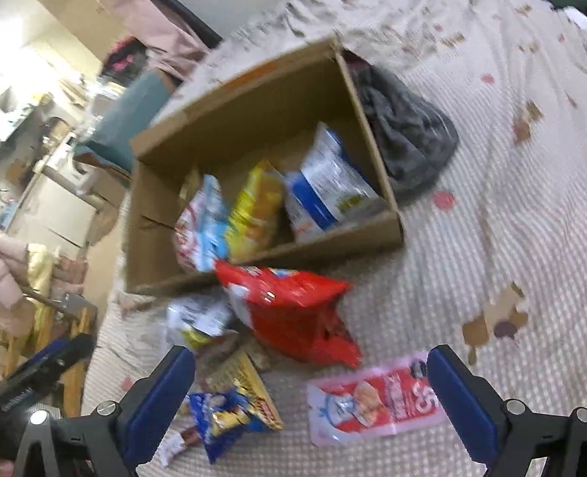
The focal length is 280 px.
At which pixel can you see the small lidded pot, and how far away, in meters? The camera can't see the small lidded pot from here.
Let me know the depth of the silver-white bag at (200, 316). Roughly 0.235 meters.
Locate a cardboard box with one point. (349, 238)
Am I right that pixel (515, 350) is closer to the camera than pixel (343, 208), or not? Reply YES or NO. YES
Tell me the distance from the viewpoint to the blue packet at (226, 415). About 0.198 meters.
